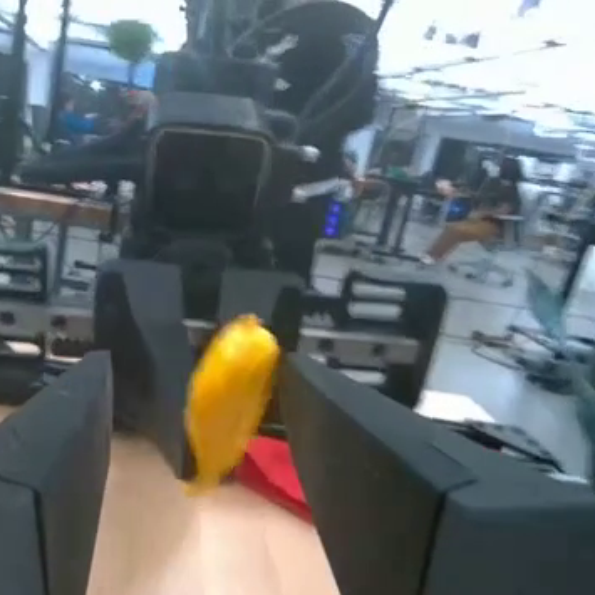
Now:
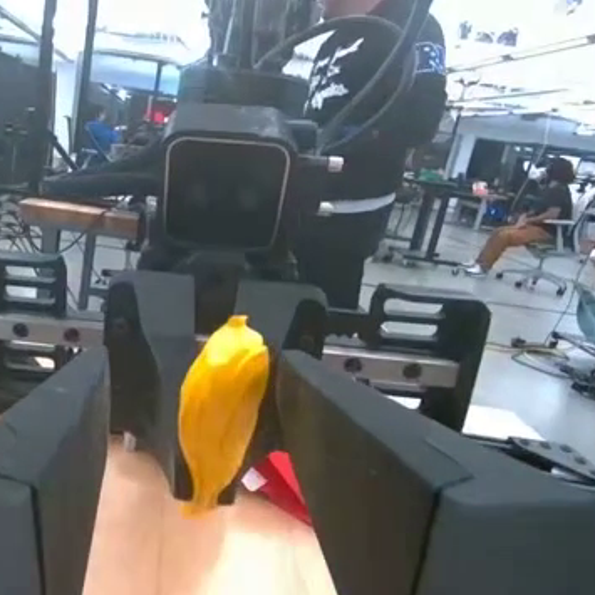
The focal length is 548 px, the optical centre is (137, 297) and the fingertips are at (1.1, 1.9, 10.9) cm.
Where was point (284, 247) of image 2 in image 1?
[260, 234]
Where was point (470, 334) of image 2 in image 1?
[430, 315]
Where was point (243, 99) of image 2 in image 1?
[218, 88]
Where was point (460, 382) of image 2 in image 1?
[419, 360]
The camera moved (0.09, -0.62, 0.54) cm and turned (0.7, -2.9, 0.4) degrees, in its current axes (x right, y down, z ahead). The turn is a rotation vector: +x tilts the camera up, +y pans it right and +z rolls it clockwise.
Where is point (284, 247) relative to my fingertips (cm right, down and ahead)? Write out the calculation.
Match in image 1: (260, 234)
Lens distortion: small
Corrected for the turn = (260, 234) rotated by (-0.7, 2.9, -0.4) degrees = (289, 239)
Parallax in y = 239 − 247 = -8 px, too small to triangulate
Depth ≈ 21.3 cm
Right of the camera = (x − centre x) × depth / focal length = (284 − 137) × 21.3 / 548 = 5.7 cm
Down from the camera = (y − centre y) × depth / focal length = (247 − 297) × 21.3 / 548 = -1.9 cm
Offset = (right, down, depth) − fingertips = (5.7, -1.9, 21.3) − (1.1, 1.9, 10.9) = (4.6, -3.8, 10.4) cm
If I closed now, would that point be between the fingertips? no
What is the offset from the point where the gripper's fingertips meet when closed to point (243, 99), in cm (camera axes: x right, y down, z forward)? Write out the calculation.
Match in image 1: (218, 88)
Lens distortion: small
Corrected for the turn = (218, 88) rotated by (-0.7, 2.9, -0.4) degrees = (245, 93)
Parallax in y = 93 − 99 = -6 px, too small to triangulate
Depth ≈ 25.0 cm
Right of the camera = (x − centre x) × depth / focal length = (243 − 137) × 25.0 / 548 = 4.8 cm
Down from the camera = (y − centre y) × depth / focal length = (99 − 297) × 25.0 / 548 = -9.0 cm
Offset = (right, down, depth) − fingertips = (4.8, -9.0, 25.0) − (1.1, 1.9, 10.9) = (3.7, -10.9, 14.1) cm
If I closed now, would that point be between the fingertips? no
